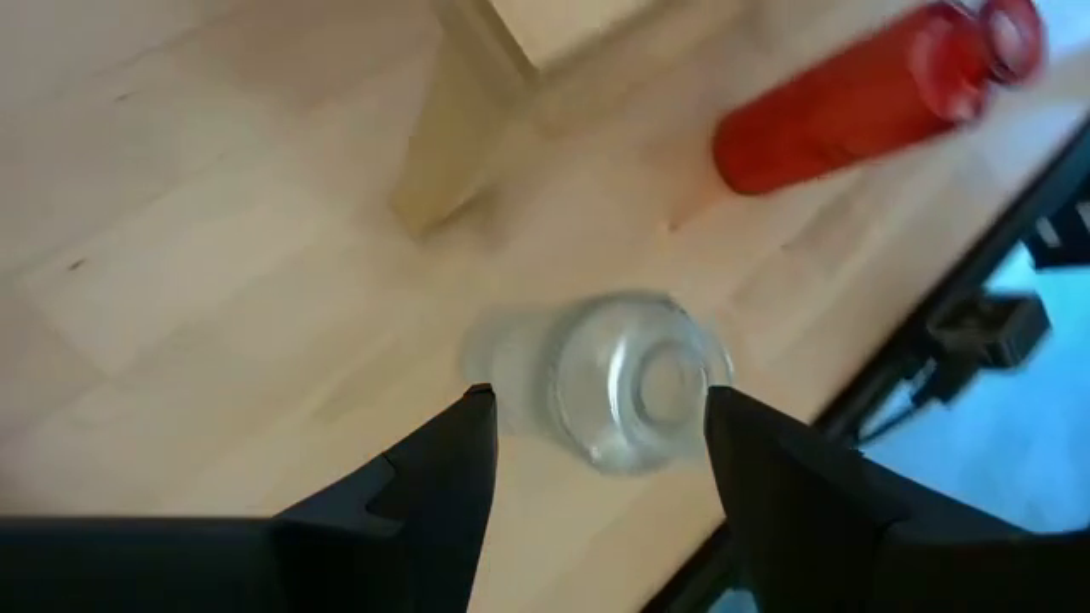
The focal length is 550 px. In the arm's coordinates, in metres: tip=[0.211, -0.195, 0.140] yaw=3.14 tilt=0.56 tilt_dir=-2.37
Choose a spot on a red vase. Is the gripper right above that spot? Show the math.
Red vase: pixel (903, 85)
Going straight down, the gripper lands at: (437, 364)
Offset right in the image ≈ 0.150 m
Offset up in the image ≈ 0.106 m
Image right, in the arm's axes = (cos(yaw), sin(yaw)) = (cos(3.14), sin(3.14)) = (-1.000, 0.002)
Image up, in the arm's axes = (-sin(yaw), cos(yaw)) = (-0.002, -1.000)
Move = offset right * image right + offset up * image up = 0.150 * (-1.000, 0.002) + 0.106 * (-0.002, -1.000) = (-0.150, -0.106) m
New position = tip + move = (0.211, -0.195) + (-0.150, -0.106) = (0.061, -0.301) m
Distance to move = sqrt((-0.150)^2 + (-0.106)^2) = 0.184 m
Lined up (within 0.02 m)? 0.184 >= 0.02, so no
